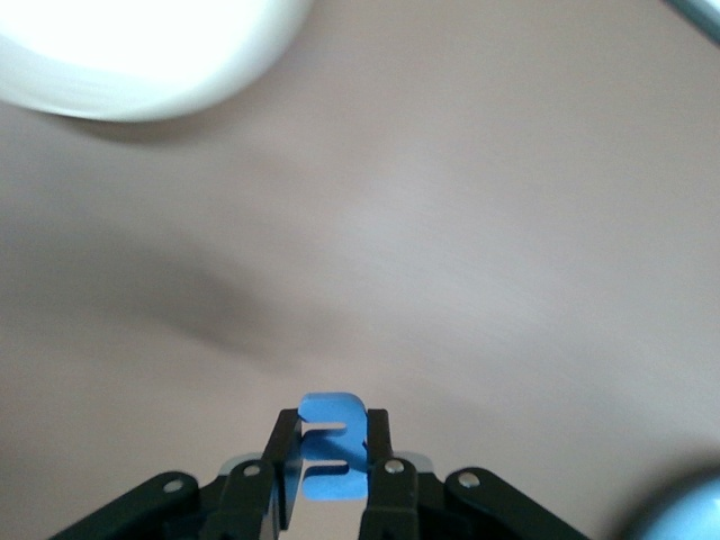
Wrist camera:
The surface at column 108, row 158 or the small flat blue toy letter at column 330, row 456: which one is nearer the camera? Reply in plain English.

Of the small flat blue toy letter at column 330, row 456 and the surface at column 108, row 158, the one nearer the lens is the small flat blue toy letter at column 330, row 456.

